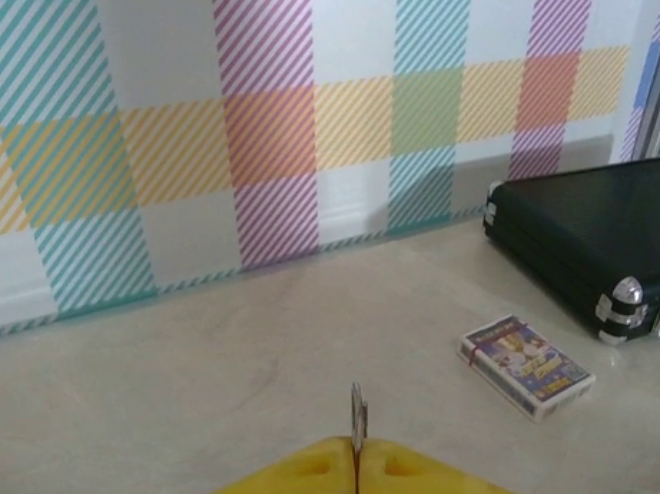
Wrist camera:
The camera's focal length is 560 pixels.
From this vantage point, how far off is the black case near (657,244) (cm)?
48.4 centimetres.
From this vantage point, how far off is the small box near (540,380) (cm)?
41.3 centimetres.
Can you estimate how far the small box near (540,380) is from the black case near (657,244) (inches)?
7.0 inches.
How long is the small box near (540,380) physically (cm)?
8.9 centimetres.
